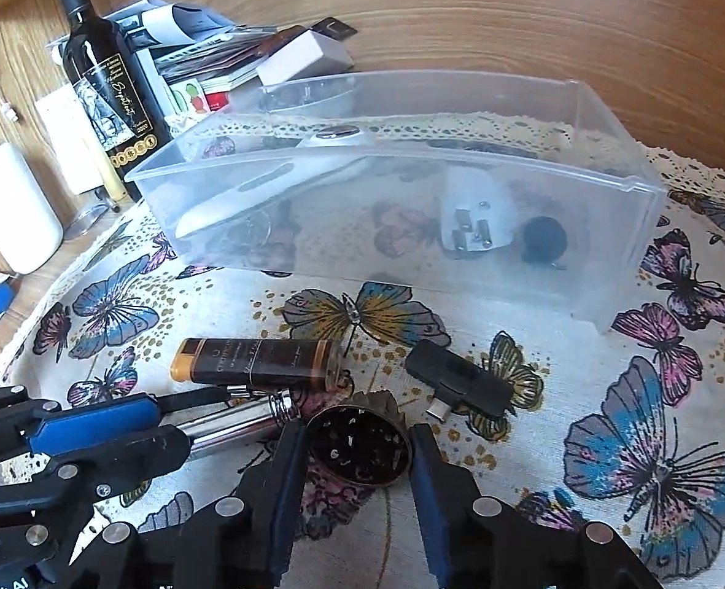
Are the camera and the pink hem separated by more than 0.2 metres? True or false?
Not in the image.

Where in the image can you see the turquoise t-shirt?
Not found.

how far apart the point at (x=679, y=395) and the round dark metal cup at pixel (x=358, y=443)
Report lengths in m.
0.139

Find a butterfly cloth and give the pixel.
(x=671, y=459)

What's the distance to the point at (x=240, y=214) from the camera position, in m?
0.180

